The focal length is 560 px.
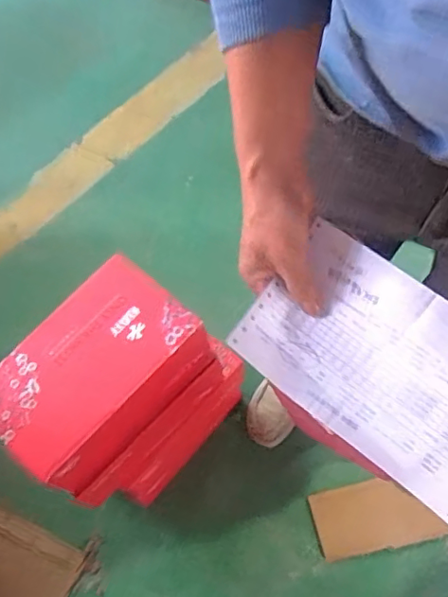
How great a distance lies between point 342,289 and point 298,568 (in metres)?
0.843

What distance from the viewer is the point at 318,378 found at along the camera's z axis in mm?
479

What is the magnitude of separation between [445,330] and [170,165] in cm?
126.2

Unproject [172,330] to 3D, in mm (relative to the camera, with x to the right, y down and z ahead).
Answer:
(-75, 51, 825)

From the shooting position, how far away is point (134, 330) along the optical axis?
2.736 feet

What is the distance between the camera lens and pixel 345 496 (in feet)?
3.687

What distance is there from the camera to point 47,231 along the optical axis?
152.2cm

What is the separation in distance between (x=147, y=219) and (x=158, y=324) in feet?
2.507

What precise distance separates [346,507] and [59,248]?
976 millimetres

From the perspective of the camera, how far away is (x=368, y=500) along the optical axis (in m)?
1.110

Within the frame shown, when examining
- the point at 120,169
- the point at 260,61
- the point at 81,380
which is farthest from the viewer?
the point at 120,169

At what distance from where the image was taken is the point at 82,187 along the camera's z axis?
1583 millimetres

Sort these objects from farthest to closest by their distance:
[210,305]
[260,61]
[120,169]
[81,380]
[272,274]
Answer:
[120,169] > [210,305] > [81,380] > [272,274] > [260,61]

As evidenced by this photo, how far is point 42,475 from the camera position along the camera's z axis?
75.4cm

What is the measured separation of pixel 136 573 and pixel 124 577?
27mm

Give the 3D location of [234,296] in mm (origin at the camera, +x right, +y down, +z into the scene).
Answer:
(26, 1, 1366)

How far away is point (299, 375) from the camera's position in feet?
1.576

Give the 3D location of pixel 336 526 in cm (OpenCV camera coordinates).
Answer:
(23.7, 47.9, 110.4)

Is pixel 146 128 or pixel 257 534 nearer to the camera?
pixel 257 534

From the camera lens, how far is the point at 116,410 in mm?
792

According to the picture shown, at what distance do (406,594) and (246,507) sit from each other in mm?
373

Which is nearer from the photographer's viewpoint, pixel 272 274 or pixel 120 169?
pixel 272 274

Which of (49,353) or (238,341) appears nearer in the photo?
(238,341)
